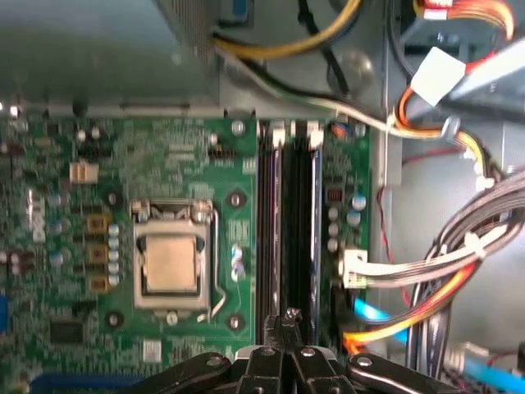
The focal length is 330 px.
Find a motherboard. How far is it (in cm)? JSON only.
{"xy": [128, 215], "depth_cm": 19.7}
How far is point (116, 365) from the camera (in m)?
0.202
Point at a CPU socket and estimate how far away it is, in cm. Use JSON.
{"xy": [172, 254], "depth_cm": 19.4}
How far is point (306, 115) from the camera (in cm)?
20.1
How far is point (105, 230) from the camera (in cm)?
19.1
